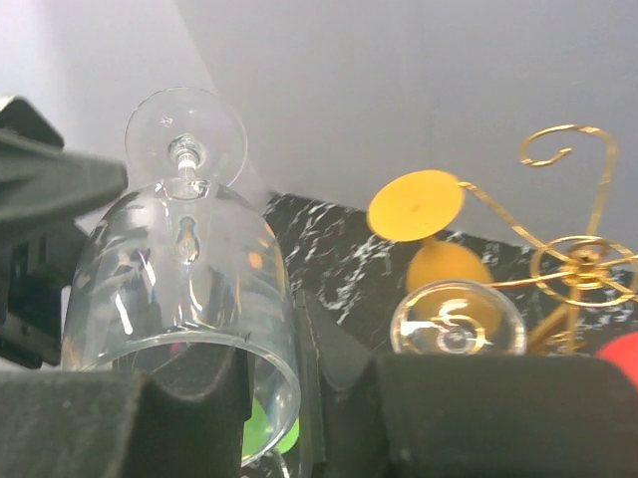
Operator: Which one is closer to the lens, point (366, 227) or point (429, 84), in this image?
Robot: Point (429, 84).
Operator: Say the depth of point (458, 207). Measure in cm.
Robot: Approx. 32.8 centimetres.
Operator: Range to point (241, 71) in cm?
Robot: Approx. 74.1 centimetres.
Operator: Please tell me the depth of point (315, 135) as seen from the camera. Measure in cm.
Robot: Approx. 76.4 centimetres.
Operator: how far is point (366, 227) from point (241, 71) in real life
Measure in cm.
Robot: Approx. 35.5 centimetres.
Operator: Check if point (462, 65) is closer to camera than point (435, 143).
Robot: Yes.
Operator: How far are point (458, 207) and point (435, 143) from each other in cm?
Robot: Approx. 34.1 centimetres.
